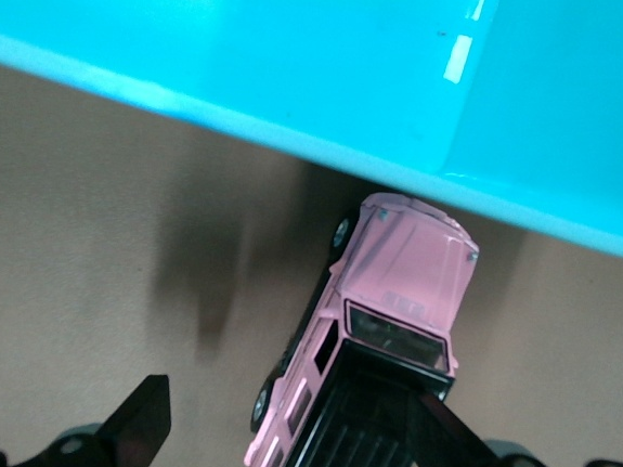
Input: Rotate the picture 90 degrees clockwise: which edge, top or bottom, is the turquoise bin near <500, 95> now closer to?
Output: bottom
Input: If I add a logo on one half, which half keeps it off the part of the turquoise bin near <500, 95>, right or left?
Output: left
